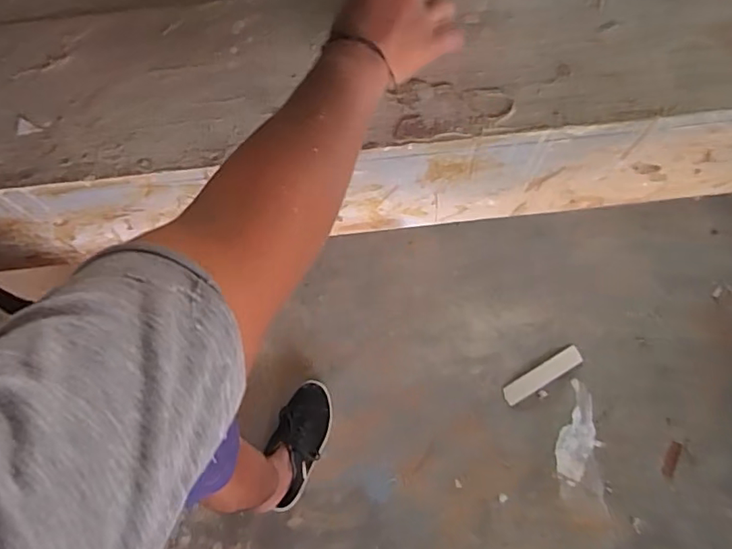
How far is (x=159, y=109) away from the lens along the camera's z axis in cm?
51.1

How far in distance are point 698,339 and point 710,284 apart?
14.2 cm

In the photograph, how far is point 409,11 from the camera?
453 mm

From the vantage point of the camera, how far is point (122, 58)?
0.534 m

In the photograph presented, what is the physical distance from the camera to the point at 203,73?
527 mm

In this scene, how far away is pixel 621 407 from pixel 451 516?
0.448 meters

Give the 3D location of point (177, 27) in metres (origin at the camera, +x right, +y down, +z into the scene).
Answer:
(-0.192, -0.251, 0.548)

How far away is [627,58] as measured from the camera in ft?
1.683

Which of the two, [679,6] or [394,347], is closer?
[679,6]

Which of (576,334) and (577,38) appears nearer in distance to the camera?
(577,38)

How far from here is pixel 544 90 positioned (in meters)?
0.503

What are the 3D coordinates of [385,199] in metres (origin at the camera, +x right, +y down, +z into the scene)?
(0.021, -0.081, 0.587)

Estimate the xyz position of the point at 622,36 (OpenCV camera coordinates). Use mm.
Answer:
(249, -231, 523)

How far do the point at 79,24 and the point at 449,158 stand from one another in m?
0.401

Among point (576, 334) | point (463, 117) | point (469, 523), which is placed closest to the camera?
point (463, 117)

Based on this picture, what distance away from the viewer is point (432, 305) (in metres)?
1.281

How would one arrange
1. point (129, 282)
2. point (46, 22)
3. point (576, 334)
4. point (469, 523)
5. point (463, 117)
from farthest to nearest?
point (576, 334), point (469, 523), point (46, 22), point (463, 117), point (129, 282)

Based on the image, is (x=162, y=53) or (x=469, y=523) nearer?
(x=162, y=53)

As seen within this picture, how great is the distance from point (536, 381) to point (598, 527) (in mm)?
319

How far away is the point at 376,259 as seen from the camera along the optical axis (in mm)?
1313

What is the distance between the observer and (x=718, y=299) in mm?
1294

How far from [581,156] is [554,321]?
2.615ft

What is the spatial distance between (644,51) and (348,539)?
41.14 inches
